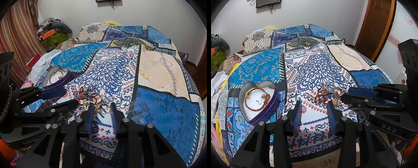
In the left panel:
> quick check: the surface at (86, 151) or the surface at (47, 87) closer to cam?
Looks like the surface at (86, 151).
> Which is closest to the camera between the surface at (72, 134) and the surface at (76, 90)?
The surface at (72, 134) sits closer.
> What's the distance to the surface at (84, 119) from the camera position? [centimeters]
Approximately 8.2 cm.
> Depth estimate for the surface at (115, 144), please. [centimeters]
I'd say 7.5 cm.
> What's the range from the camera to the surface at (131, 129)? [centimeters]
Depth: 6.3 cm.
> How far does the surface at (84, 119) sit from the surface at (115, 144)? [centimeters]
roughly 4.9 cm
